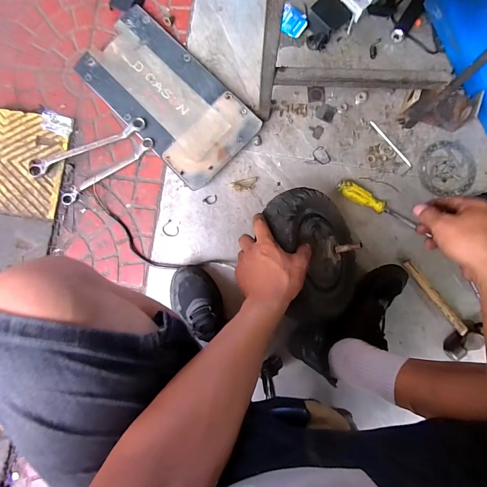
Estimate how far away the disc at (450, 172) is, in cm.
71.3
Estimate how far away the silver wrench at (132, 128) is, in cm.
70.6
